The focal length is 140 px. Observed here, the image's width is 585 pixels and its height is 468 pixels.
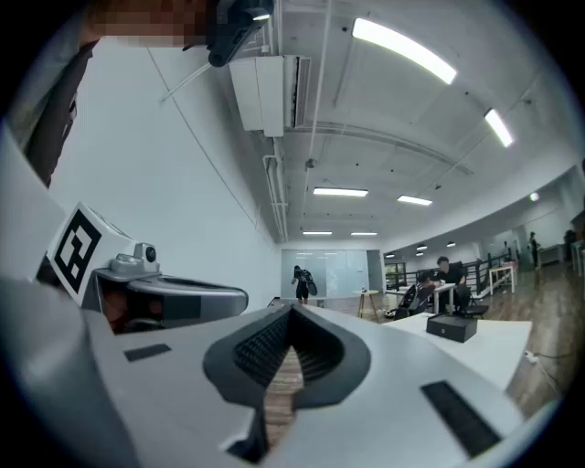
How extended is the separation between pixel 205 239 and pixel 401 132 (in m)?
3.397

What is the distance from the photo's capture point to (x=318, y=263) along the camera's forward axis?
616.8 cm

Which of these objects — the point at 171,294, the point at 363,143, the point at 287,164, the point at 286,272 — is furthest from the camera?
the point at 286,272

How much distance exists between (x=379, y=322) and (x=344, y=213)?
417.3 centimetres

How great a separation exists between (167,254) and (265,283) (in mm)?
3433

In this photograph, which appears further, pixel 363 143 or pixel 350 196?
pixel 350 196

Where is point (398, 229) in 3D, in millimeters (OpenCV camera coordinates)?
(4480, -300, 5051)

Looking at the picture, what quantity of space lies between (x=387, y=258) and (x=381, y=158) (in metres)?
4.777

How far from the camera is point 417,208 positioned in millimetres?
4109

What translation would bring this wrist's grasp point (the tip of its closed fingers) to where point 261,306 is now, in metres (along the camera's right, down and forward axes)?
(-0.844, 1.830, 3.354)

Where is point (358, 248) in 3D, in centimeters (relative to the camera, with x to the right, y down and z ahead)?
(311.6, 53.8, 624.0)

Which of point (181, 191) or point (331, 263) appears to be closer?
point (181, 191)

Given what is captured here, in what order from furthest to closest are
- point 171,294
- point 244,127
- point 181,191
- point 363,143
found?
point 363,143 → point 244,127 → point 181,191 → point 171,294

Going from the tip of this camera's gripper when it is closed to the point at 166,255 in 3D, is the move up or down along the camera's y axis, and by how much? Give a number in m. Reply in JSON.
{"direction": "down", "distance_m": 0.070}

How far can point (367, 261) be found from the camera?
6.094 m

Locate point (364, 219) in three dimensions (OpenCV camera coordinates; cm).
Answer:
(331.2, -80.0, 604.5)

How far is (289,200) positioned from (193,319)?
466.8 centimetres

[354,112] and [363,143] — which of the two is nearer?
[354,112]

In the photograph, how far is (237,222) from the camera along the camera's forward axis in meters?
1.926

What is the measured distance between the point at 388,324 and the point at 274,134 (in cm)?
225.8

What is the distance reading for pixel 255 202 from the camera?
2792mm

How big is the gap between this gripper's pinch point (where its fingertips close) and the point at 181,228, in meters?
1.120

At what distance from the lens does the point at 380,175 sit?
3.160 m

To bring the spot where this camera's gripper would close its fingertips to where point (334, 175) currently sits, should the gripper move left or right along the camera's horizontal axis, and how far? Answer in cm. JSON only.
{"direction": "right", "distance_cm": 104.6}

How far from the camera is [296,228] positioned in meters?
6.614

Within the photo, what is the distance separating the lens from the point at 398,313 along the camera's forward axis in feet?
5.777

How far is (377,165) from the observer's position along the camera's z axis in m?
2.826
